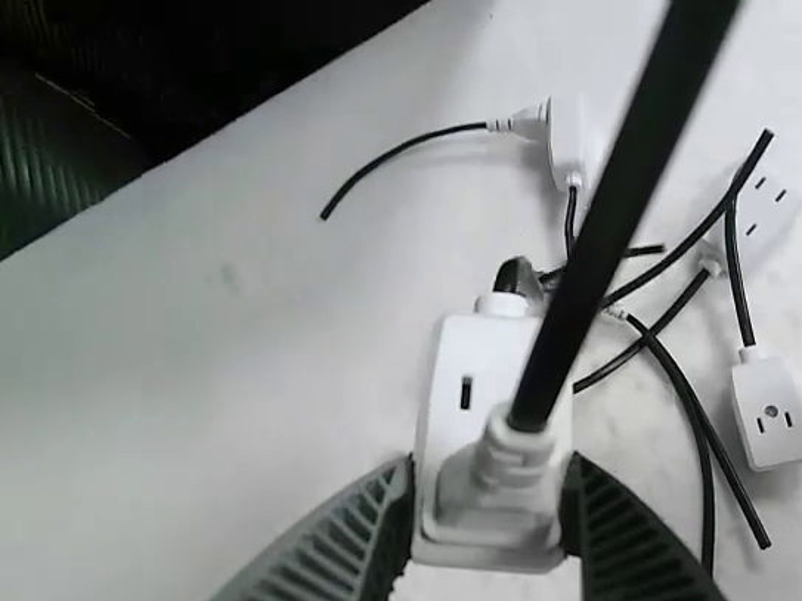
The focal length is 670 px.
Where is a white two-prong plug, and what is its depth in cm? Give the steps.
Position in the image: (773, 420)
Opposite edges: (753, 347), (785, 464)
Apparent size = sqrt((785 - 753)^2 + (464 - 347)^2) = 121 px
Actual size ≈ 5.7 cm
Depth = focal length * actual size / apparent size = 670 * 5.7 / 121 = 31.6 cm
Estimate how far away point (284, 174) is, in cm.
45.6
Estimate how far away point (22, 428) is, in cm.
45.7
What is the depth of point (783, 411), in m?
0.298
